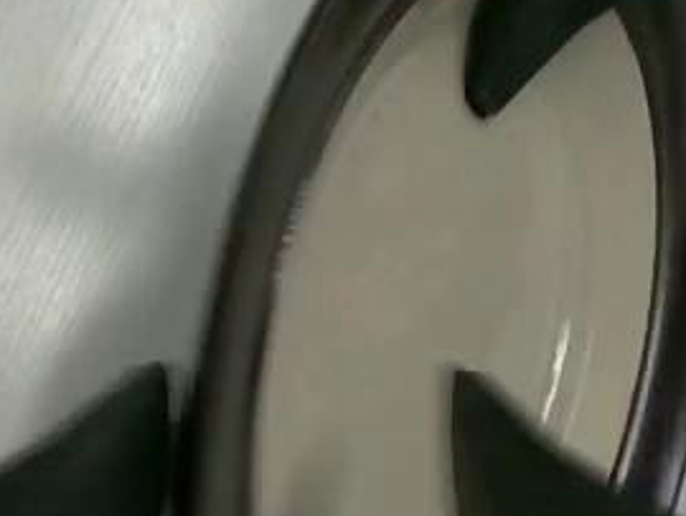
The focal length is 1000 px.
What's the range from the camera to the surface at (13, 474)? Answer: Roughly 103 mm
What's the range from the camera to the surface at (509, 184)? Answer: Roughly 238 mm
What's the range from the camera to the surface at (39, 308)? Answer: Roughly 360 mm
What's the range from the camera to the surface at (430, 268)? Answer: Roughly 219 mm
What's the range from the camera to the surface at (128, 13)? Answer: Roughly 391 mm
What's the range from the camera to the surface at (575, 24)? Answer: Roughly 211 mm
